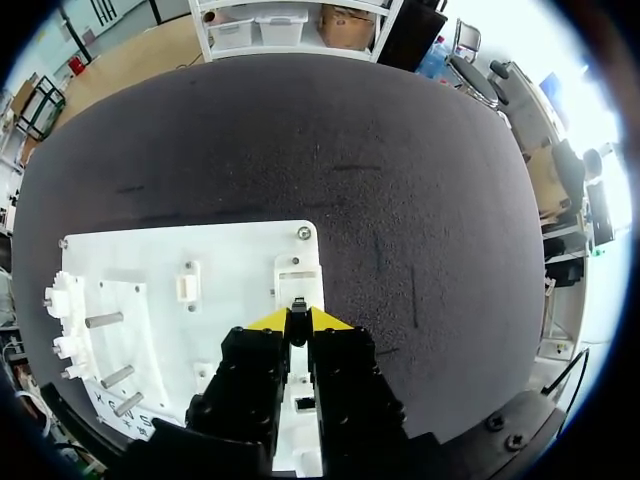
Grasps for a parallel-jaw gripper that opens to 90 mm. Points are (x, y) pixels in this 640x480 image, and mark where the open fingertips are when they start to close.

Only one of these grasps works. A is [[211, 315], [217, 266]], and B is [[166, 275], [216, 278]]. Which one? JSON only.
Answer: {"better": "B", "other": "misses"}

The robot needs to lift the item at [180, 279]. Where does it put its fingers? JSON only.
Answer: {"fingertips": [[171, 286], [210, 289]]}

